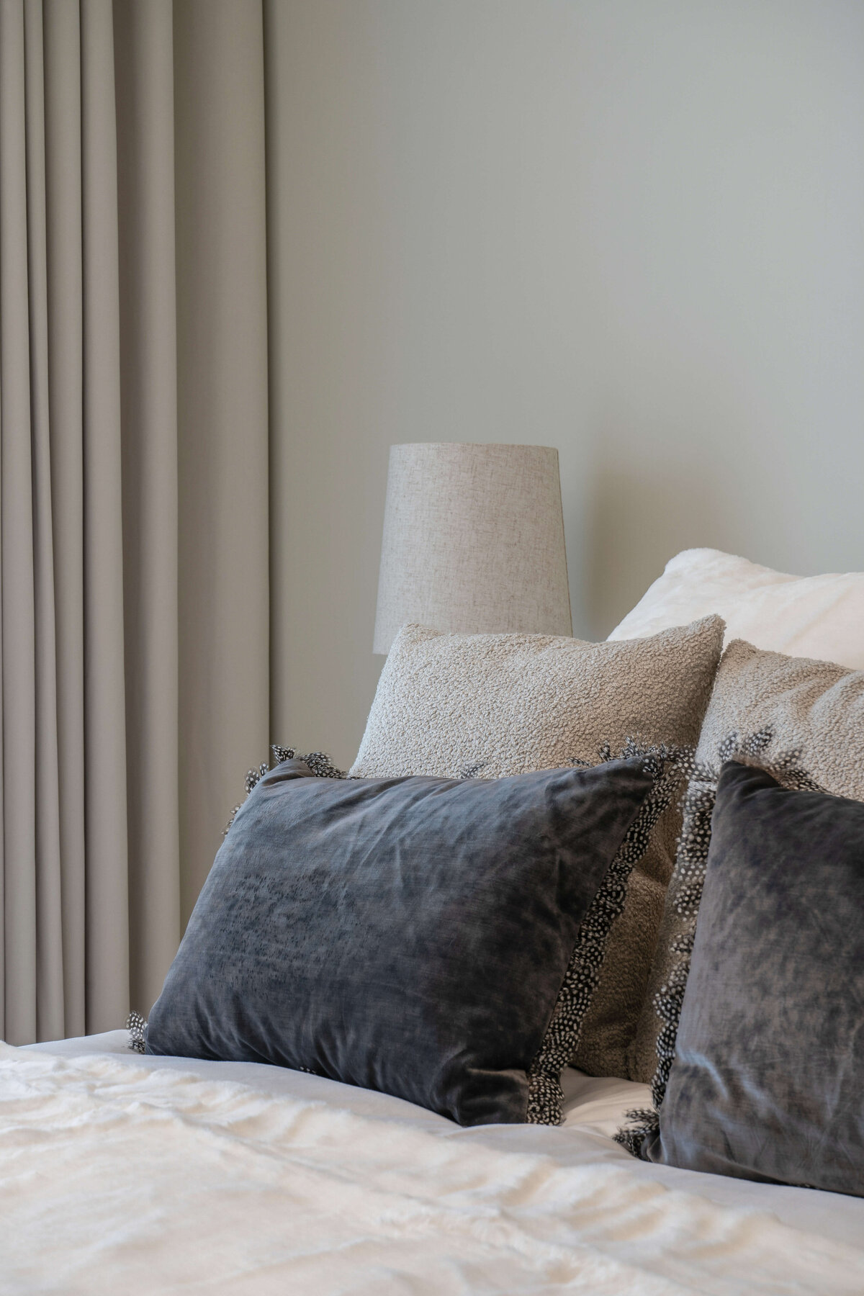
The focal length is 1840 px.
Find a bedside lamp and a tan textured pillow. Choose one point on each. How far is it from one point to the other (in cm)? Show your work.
Bedside lamp: pixel (471, 541), depth ≈ 270.0 cm
Tan textured pillow: pixel (552, 730), depth ≈ 189.7 cm
Gap across the image ≈ 25.0 cm
Depth gap = 270.0 - 189.7 = 80.3 cm
Distance = √(gap across the image² + depth gap²) = √(25.0² + 80.3²) = 84.1 cm
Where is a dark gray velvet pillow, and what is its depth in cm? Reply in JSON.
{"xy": [403, 934], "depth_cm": 168.2}
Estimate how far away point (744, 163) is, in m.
2.567
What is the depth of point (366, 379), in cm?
336.0
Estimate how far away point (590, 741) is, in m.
1.885
